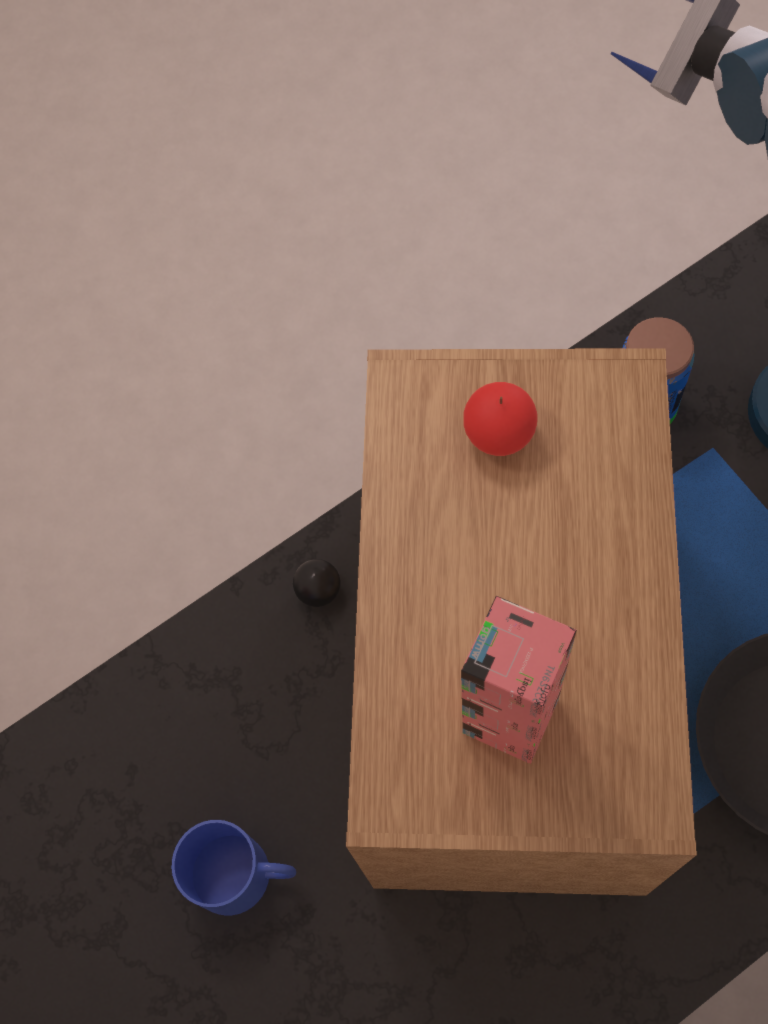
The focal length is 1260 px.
The box @ (514, 678) sits 3 ft from the camera.
In the comparison between the spot at pixel (343, 547) and the spot at pixel (633, 822), the closer to the camera is the spot at pixel (633, 822).
Comparing how far the spot at pixel (238, 873) and the spot at pixel (260, 547) are from the camera, the nearer is the spot at pixel (238, 873).
The mug @ (223, 868) sits 5 ft from the camera.
